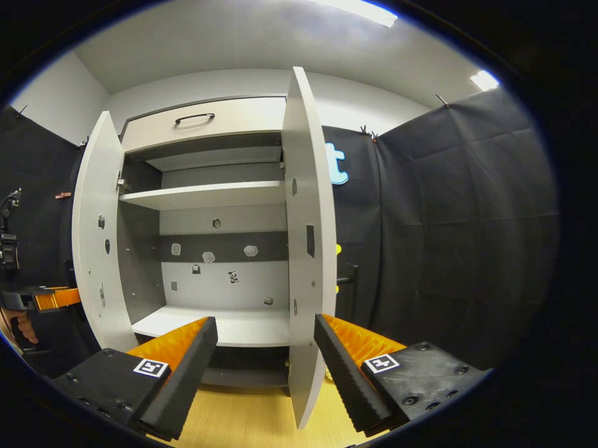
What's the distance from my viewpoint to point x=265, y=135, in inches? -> 16.0 inches
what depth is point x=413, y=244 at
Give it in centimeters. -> 73.2 centimeters
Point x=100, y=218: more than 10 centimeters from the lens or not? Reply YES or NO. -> YES
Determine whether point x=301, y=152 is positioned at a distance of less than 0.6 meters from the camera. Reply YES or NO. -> YES
